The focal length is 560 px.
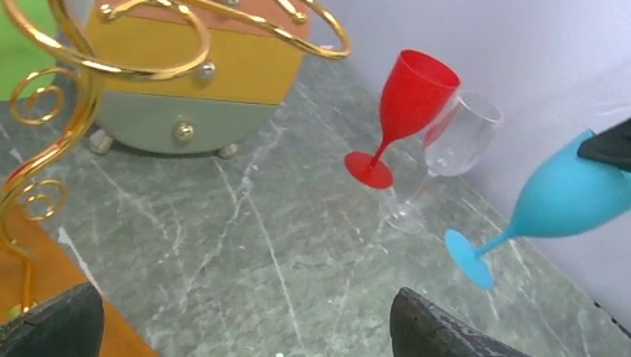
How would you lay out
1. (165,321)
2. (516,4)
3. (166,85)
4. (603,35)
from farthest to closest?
(516,4) > (603,35) > (166,85) > (165,321)

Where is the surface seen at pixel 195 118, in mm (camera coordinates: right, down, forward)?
(-130, -63, 601)

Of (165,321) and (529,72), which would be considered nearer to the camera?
(165,321)

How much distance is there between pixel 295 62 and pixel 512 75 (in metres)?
0.41

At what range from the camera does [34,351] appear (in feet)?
0.32

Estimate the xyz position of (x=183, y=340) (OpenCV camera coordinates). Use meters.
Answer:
(-0.115, 0.142, 0.472)

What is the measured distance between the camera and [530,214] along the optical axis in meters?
0.55

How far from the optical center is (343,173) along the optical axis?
0.77 metres

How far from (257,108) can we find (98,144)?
179 millimetres

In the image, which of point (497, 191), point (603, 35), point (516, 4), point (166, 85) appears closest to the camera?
point (166, 85)

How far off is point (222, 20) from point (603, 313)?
63.0 cm

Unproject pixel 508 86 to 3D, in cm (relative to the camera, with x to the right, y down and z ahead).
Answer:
(28.6, -13.6, 87.9)

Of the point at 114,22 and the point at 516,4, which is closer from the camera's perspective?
the point at 114,22

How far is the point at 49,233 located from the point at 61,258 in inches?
2.07

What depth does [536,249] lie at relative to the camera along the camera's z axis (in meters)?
0.83

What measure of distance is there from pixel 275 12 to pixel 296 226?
234mm

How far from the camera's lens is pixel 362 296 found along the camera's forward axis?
1.987 ft

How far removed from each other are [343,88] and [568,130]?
34.5cm

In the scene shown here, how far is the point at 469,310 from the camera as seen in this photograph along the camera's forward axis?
66.3cm

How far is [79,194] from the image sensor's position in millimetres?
547

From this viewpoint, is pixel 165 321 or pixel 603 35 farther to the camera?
pixel 603 35

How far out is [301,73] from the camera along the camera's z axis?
3.076 feet

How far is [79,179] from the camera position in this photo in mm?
561
